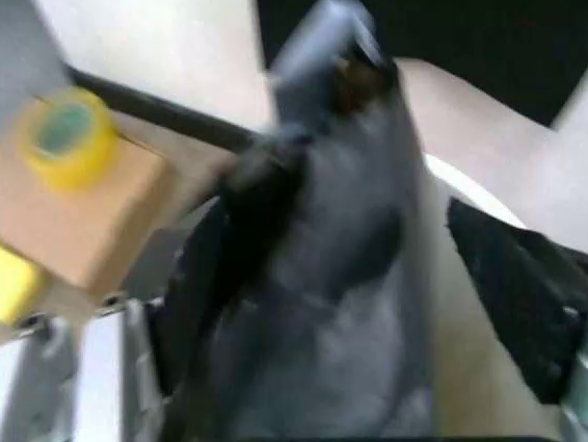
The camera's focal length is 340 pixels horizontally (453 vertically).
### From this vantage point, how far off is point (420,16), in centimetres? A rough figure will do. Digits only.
29

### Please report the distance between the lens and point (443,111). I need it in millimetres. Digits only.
368

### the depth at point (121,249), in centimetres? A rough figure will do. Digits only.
48

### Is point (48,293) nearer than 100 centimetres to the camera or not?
yes

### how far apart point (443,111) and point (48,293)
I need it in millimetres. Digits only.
565

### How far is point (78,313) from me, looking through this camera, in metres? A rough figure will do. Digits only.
0.48

